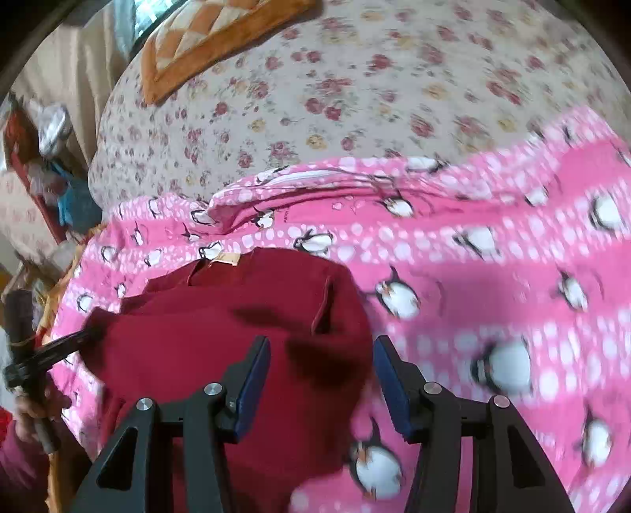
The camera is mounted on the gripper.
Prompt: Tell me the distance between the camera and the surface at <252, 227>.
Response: 13.9 inches

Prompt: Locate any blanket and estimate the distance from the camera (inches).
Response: <492, 276>, 7.2 inches

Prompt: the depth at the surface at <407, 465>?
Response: 4.5 inches

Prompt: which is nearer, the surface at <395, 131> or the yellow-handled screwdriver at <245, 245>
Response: I can't answer that: there isn't a yellow-handled screwdriver in the photo.

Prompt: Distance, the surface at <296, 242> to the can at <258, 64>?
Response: The camera can't see the can from here.

